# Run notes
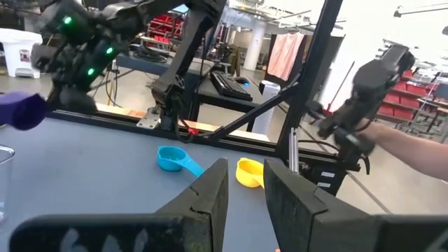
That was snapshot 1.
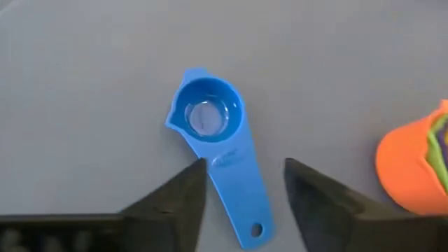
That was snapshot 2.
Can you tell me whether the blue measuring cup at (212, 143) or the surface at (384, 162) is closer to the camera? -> blue measuring cup at (212, 143)
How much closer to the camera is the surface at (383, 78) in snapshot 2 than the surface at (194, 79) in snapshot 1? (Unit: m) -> 0.757
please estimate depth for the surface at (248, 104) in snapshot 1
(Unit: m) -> 1.031
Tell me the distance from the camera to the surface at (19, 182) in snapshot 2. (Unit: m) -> 0.153
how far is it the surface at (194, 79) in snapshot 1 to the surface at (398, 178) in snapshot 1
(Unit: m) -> 3.191
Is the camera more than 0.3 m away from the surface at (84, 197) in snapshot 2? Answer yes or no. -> No.
